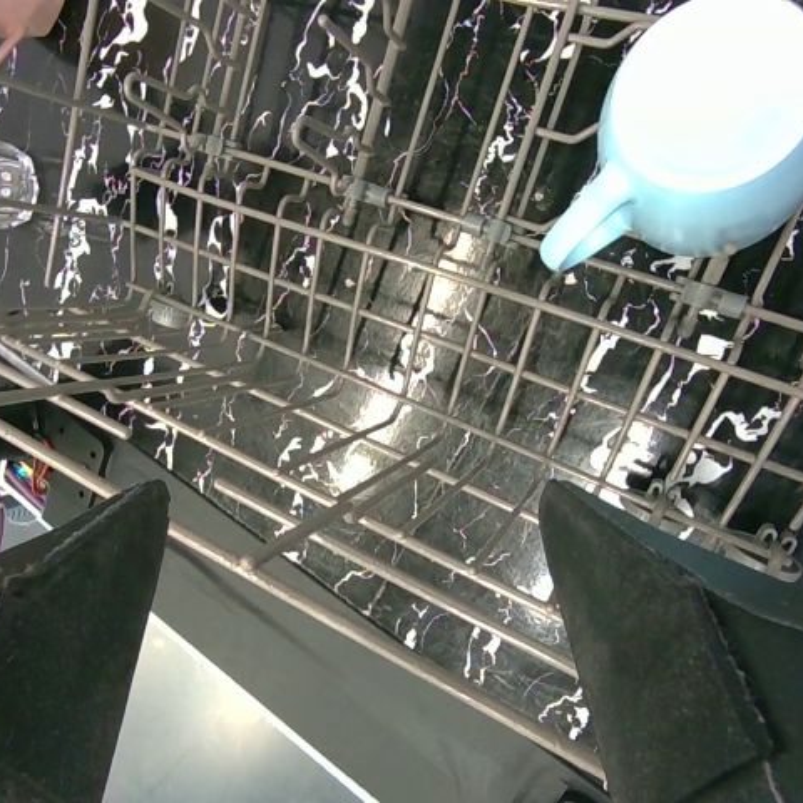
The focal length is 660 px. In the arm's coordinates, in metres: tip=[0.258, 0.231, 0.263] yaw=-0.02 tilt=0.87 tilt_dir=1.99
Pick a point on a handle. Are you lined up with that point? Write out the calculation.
Handle: at (596, 221)
Spot straight below the gripper: (558, 397)
Offset right in the picture ~ 0.034 m
Offset up in the picture ~ 0.077 m
Picture right, in the arm's axes = (cos(yaw), sin(yaw)) = (cos(-0.02), sin(-0.02)) = (1.000, -0.020)
Picture up, in the arm's axes = (-sin(yaw), cos(yaw)) = (0.020, 1.000)
Move = offset right * picture right + offset up * picture up = 0.034 * (1.000, -0.020) + 0.077 * (0.020, 1.000) = (0.036, 0.076) m
New position = tip + move = (0.258, 0.231) + (0.036, 0.076) = (0.294, 0.307) m
Distance to move = sqrt(0.036**2 + 0.076**2) = 0.084 m
Lined up (within 0.02 m)? 0.084 >= 0.02, so no
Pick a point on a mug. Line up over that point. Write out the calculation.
Mug: at (723, 109)
Spot straight below the gripper: (558, 397)
Offset right in the picture ~ 0.073 m
Offset up in the picture ~ 0.102 m
Picture right, in the arm's axes = (cos(yaw), sin(yaw)) = (cos(-0.02), sin(-0.02)) = (1.000, -0.020)
Picture up, in the arm's axes = (-sin(yaw), cos(yaw)) = (0.020, 1.000)
Move = offset right * picture right + offset up * picture up = 0.073 * (1.000, -0.020) + 0.102 * (0.020, 1.000) = (0.075, 0.101) m
New position = tip + move = (0.258, 0.231) + (0.075, 0.101) = (0.333, 0.332) m
Distance to move = sqrt(0.075**2 + 0.101**2) = 0.126 m
Already lined up (within 0.02 m)? 0.126 >= 0.02, so no
